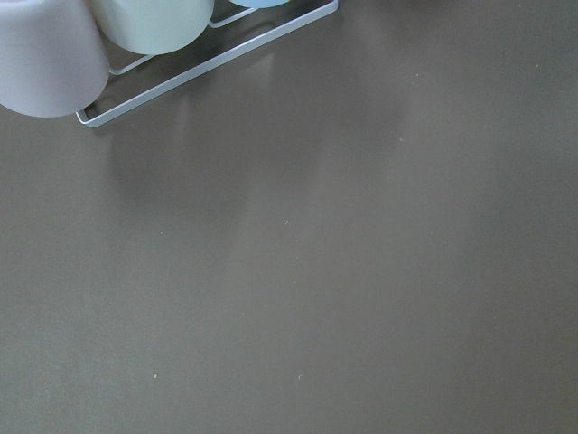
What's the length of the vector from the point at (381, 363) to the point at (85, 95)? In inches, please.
From the point at (381, 363) to the point at (85, 95) it is 11.4 inches.

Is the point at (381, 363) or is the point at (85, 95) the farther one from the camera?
Of the point at (381, 363) and the point at (85, 95), the camera is farther from the point at (381, 363).

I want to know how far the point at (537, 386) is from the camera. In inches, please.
The estimated depth of the point at (537, 386) from the camera is 12.8 inches.

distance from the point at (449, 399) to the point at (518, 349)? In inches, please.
Measured point to point, the point at (449, 399) and the point at (518, 349) are 2.6 inches apart.

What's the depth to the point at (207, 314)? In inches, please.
The camera sees the point at (207, 314) at a depth of 13.6 inches.

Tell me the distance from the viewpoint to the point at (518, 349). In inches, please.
The camera sees the point at (518, 349) at a depth of 12.9 inches.

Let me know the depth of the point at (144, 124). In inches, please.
From the viewpoint of this photo, the point at (144, 124) is 13.8 inches away.

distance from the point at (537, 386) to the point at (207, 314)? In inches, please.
A straight line from the point at (537, 386) to the point at (207, 314) would be 10.5 inches long.

